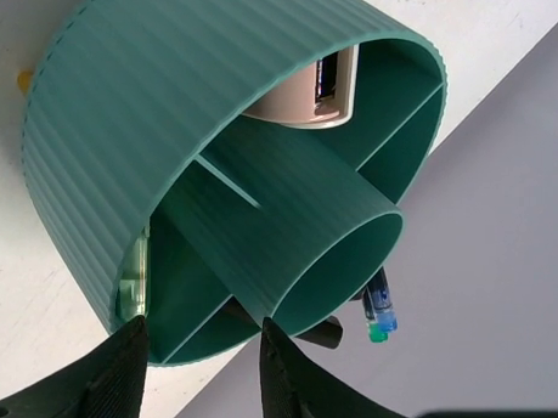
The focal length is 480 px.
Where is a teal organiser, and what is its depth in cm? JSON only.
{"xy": [277, 216], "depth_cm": 14.6}
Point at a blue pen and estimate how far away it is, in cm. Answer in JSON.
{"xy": [381, 289], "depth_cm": 22.1}
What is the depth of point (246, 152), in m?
0.155
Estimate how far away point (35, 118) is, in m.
0.151
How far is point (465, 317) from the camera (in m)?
0.464
